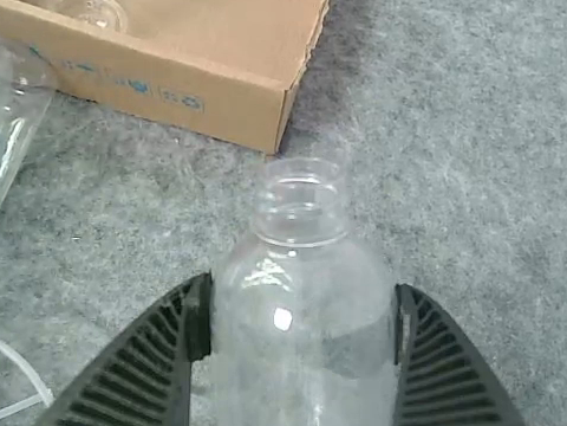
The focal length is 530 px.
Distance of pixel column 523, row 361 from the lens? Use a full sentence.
Looking through the camera, pixel column 523, row 361 is about 22.2 centimeters away.
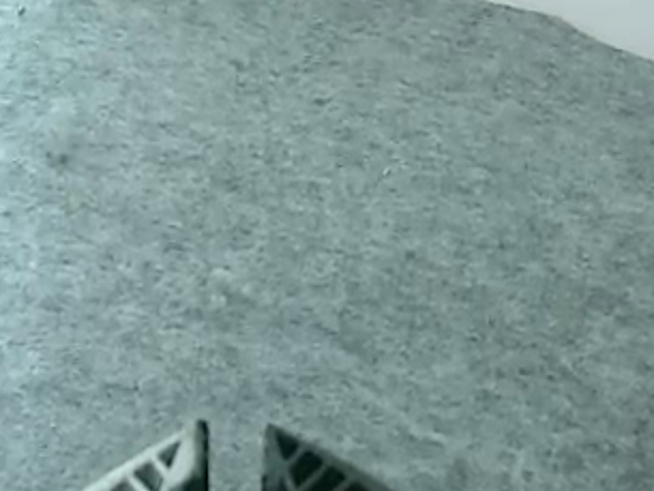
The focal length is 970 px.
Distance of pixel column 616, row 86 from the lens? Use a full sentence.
Looking through the camera, pixel column 616, row 86 is about 48.5 centimeters away.
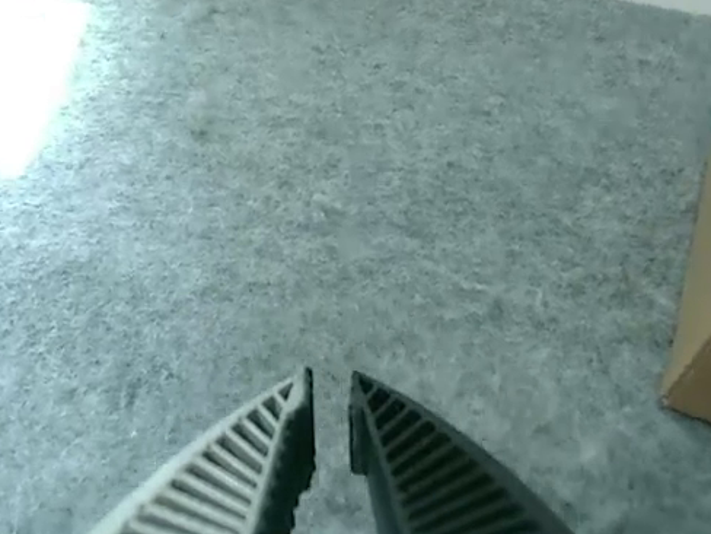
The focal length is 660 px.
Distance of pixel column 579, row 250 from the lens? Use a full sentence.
Looking through the camera, pixel column 579, row 250 is about 24.5 centimeters away.
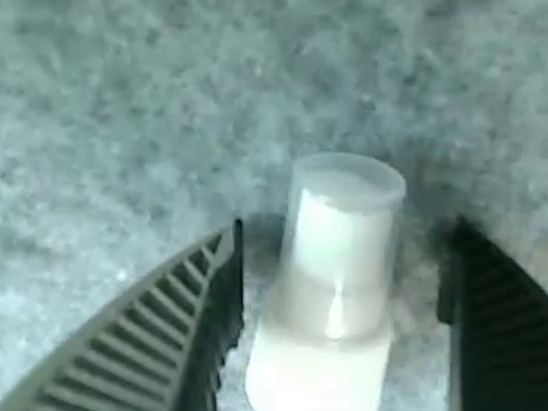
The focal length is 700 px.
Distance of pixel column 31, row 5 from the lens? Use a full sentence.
Looking through the camera, pixel column 31, row 5 is about 10.7 centimeters away.
